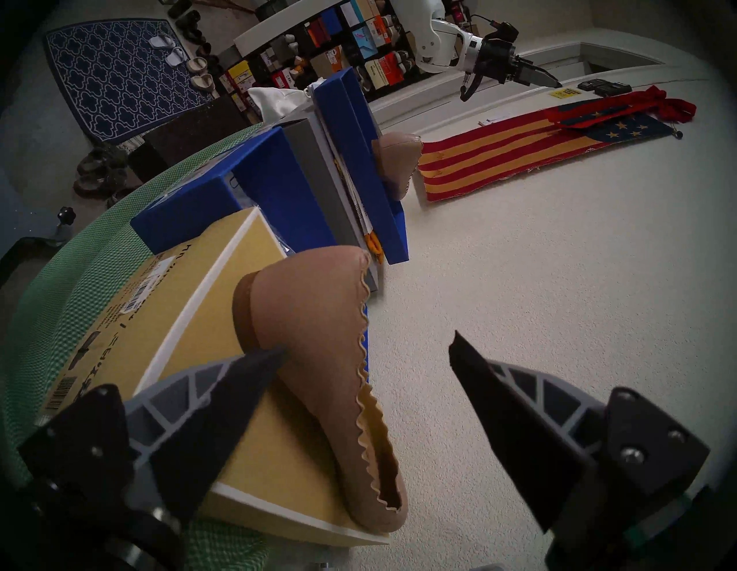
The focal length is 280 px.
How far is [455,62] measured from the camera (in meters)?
0.540

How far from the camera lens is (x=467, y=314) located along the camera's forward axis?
0.456 metres

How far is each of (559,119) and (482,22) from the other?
1.616 m

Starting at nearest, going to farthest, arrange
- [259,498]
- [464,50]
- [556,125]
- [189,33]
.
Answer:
[259,498] < [464,50] < [556,125] < [189,33]

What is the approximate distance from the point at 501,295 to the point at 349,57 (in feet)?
6.394

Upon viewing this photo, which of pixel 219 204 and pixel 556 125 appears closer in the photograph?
pixel 219 204

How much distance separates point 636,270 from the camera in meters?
0.368

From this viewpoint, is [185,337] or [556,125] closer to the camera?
[185,337]

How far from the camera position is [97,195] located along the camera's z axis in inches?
36.49

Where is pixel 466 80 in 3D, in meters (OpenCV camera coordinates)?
(0.217, -0.423, 0.542)

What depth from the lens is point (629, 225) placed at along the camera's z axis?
0.425 metres

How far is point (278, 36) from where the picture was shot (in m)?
1.609

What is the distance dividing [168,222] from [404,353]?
375 mm

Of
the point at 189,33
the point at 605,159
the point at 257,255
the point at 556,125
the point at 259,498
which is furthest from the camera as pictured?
the point at 189,33

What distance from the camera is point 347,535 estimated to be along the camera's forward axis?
15.9 centimetres

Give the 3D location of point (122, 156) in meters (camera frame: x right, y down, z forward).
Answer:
(-1.049, -0.529, 1.025)

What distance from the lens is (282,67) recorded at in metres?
1.764

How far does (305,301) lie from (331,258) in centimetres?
2.4

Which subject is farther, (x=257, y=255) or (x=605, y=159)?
(x=605, y=159)

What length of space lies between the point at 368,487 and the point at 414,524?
0.207 m

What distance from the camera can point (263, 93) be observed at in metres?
0.438

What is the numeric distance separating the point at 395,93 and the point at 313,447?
2006 mm

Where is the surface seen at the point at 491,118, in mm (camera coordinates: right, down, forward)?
(462, -584, 943)
